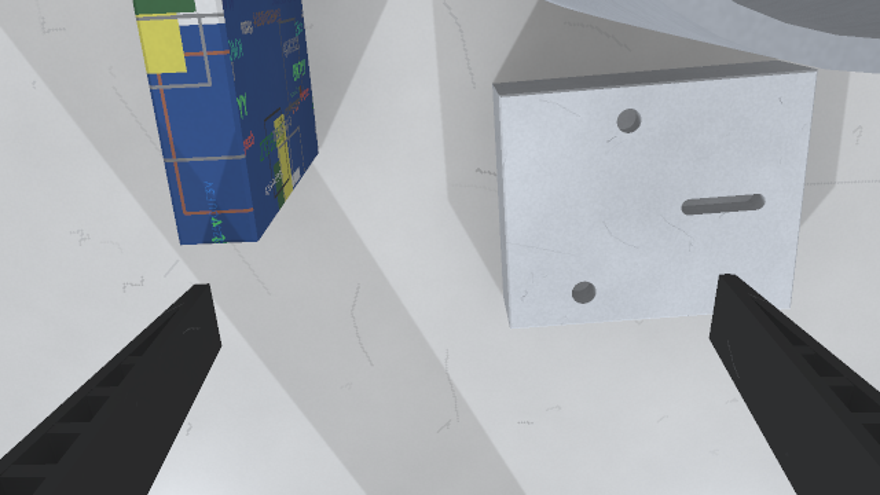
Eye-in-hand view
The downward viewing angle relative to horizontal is 69 degrees.
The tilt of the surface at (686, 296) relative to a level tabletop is 0 degrees.
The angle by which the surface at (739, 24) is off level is 0 degrees.
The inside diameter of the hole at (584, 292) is 7 mm.
